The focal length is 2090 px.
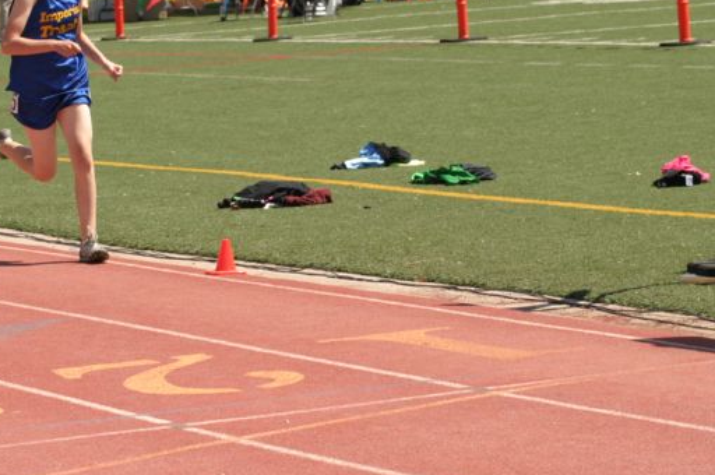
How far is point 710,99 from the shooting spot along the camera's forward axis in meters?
19.9

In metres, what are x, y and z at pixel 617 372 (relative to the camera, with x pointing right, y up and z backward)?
(1.13, -0.59, -9.15)

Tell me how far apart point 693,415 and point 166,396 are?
2.25 metres

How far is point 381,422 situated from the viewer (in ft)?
27.2

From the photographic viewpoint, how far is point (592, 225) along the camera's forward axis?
13.1 m

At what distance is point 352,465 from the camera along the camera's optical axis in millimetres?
7565

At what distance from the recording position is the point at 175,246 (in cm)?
1331

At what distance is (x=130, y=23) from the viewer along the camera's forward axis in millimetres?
39341

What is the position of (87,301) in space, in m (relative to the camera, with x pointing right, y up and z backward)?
(-1.48, -0.35, -11.50)

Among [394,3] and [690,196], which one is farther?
[394,3]

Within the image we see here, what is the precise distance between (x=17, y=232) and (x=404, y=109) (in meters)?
7.16

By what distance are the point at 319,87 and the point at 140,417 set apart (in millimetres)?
15292

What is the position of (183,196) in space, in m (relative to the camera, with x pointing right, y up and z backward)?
(-1.30, 0.31, -15.61)

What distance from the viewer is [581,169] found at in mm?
15760

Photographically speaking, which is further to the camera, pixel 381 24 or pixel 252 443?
pixel 381 24

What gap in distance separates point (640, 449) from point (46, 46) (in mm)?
5902

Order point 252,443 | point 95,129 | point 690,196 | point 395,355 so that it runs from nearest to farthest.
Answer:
point 252,443 < point 395,355 < point 690,196 < point 95,129

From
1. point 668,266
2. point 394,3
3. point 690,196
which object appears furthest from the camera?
point 394,3

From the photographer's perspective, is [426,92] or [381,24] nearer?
[426,92]

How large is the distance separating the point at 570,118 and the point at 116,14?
53.8 feet

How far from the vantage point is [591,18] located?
3203 cm

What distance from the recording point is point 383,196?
15039 millimetres

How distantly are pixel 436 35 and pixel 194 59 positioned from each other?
12.6ft
